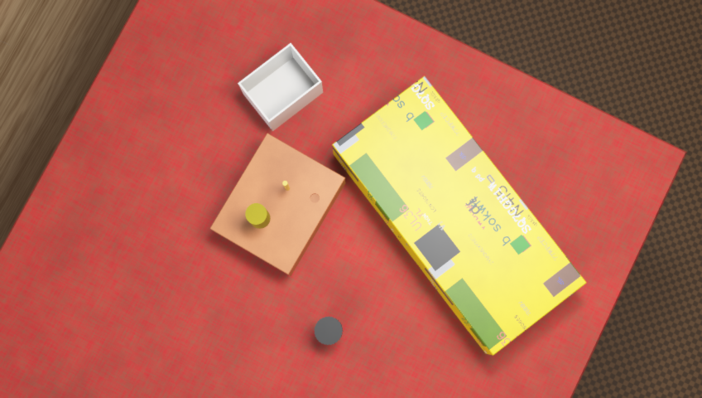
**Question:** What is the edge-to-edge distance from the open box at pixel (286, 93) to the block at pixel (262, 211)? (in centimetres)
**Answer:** 1.0

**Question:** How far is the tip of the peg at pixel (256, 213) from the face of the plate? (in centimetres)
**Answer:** 3.9

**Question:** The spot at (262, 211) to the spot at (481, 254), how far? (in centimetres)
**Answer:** 21.6

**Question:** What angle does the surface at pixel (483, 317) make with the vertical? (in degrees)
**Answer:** 90

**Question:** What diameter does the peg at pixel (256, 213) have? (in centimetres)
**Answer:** 2.1

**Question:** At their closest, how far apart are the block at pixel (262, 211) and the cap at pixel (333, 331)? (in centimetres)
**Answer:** 5.4

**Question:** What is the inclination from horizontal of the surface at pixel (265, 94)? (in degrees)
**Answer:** 0

